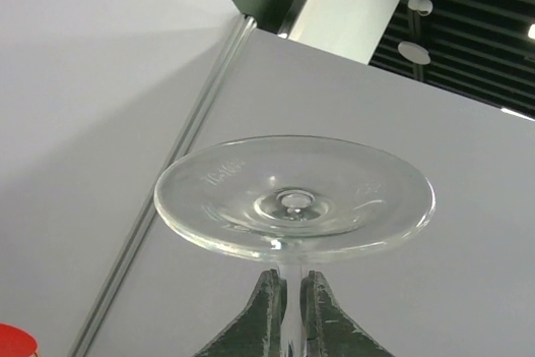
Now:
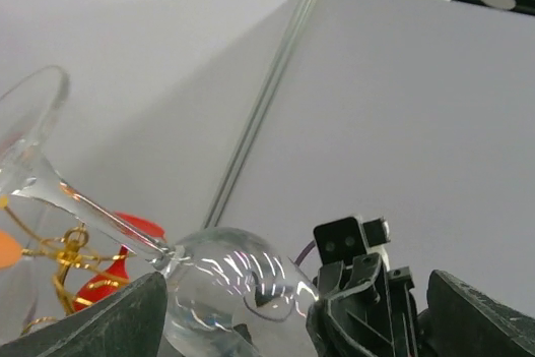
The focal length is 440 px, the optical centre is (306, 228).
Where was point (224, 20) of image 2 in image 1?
[131, 68]
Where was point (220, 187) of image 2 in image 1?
[122, 245]
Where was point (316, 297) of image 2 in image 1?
moved
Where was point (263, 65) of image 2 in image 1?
[174, 115]
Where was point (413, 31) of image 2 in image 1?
[334, 93]
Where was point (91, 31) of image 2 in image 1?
out of view
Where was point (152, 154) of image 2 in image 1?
[36, 214]
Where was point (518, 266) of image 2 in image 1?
[437, 342]
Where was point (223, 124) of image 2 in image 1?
[127, 178]
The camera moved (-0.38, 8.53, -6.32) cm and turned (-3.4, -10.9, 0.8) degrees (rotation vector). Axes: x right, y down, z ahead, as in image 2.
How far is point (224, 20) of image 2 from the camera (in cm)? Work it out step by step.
Match in image 1: (131, 68)
Lens distortion: small
Corrected for the turn = (131, 68) rotated by (3.4, 10.9, -0.8) degrees = (217, 49)
Parallax in y = 49 - 20 = 29 px
Pixels from centre = 49 - 228 = -179 px
Depth = (focal length * move down - pixels from centre * move ahead) / parallax = (440 * 8.53 - (-179) * (-6.32)) / 29 = (3753.2 - 1131.28) / 29 = 2621.92 / 29 = 90.4 cm
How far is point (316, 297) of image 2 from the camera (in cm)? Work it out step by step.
Match in image 1: it moved, so can't triangulate
Estimated depth ≈ 24.1 cm
